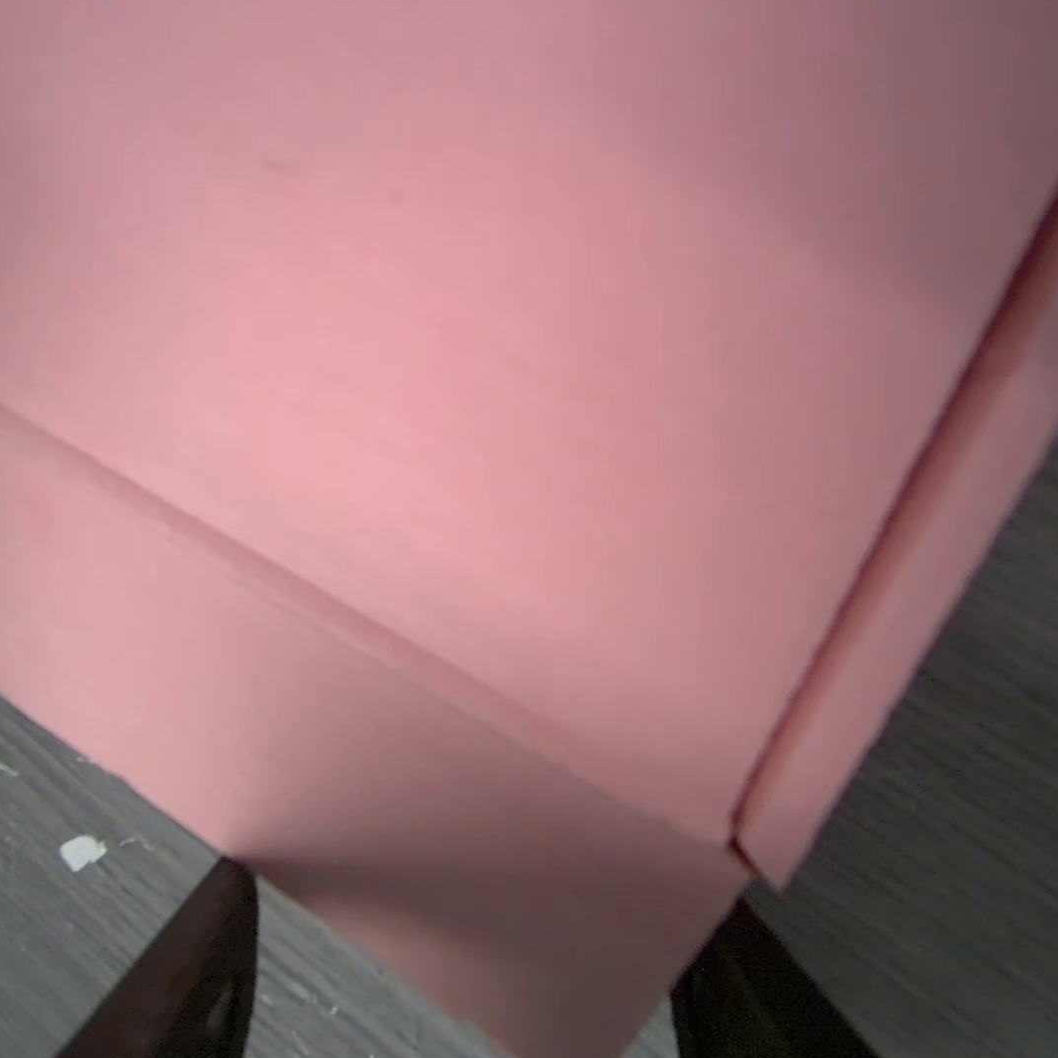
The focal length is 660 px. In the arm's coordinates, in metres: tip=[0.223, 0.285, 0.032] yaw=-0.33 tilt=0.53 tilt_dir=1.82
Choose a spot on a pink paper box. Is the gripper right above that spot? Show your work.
Pink paper box: at (456, 316)
Spot straight below the gripper: (455, 877)
Error right in the picture ≈ 0.010 m
Error up in the picture ≈ 0.068 m
Picture right, in the arm's axes = (cos(yaw), sin(yaw)) = (cos(-0.33), sin(-0.33)) = (0.946, -0.324)
Picture up, in the arm's axes = (-sin(yaw), cos(yaw)) = (0.324, 0.946)
Move = error right × picture right + error up × picture up = 0.010 × (0.946, -0.324) + 0.068 × (0.324, 0.946) = (0.031, 0.061) m
Goal = tip + move = (0.223, 0.285) + (0.031, 0.061) = (0.254, 0.346) m
Length of the move = √(0.031² + 0.061²) = 0.068 m
Lined up (within 0.02 m)? 0.068 ≥ 0.02, so no
